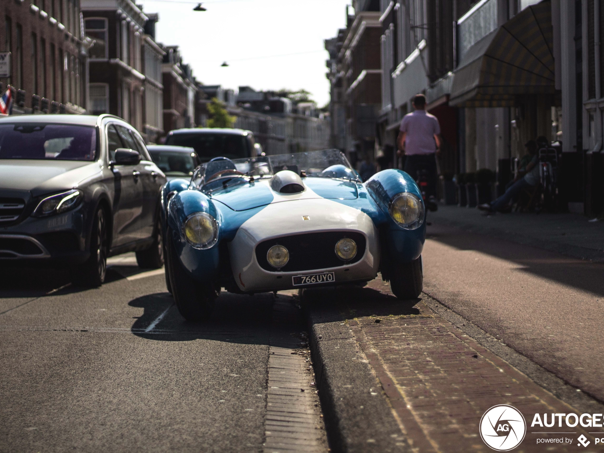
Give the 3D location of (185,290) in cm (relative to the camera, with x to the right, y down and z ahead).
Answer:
(-80, 44, 592)

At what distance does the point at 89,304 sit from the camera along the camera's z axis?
6.96 meters

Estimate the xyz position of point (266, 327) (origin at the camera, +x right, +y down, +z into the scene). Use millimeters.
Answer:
(-241, 692, 5893)

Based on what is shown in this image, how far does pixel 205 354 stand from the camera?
4990 millimetres

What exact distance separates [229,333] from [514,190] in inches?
426

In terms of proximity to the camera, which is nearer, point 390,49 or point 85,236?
point 85,236

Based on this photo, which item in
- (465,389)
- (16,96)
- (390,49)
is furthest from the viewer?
(390,49)

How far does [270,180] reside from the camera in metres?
6.84

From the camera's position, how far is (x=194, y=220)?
5.73m

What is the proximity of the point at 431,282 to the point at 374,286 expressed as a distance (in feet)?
1.71

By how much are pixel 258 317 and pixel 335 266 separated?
0.89 meters

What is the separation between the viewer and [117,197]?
28.8 feet

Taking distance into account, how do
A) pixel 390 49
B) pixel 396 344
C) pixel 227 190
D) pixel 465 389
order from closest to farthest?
pixel 465 389
pixel 396 344
pixel 227 190
pixel 390 49

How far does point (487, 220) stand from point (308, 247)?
925 cm

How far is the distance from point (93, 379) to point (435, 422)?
2022 mm

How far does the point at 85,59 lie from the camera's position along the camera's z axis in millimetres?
47219

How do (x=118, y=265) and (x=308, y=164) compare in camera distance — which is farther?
(x=118, y=265)

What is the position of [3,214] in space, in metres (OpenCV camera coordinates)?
(-2.60, -0.11, 7.55)

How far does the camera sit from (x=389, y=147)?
4324 cm

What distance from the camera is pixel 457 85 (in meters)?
19.3

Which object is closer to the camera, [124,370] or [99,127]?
[124,370]

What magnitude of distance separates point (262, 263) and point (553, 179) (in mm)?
10856

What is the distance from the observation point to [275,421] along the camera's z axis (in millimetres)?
3687
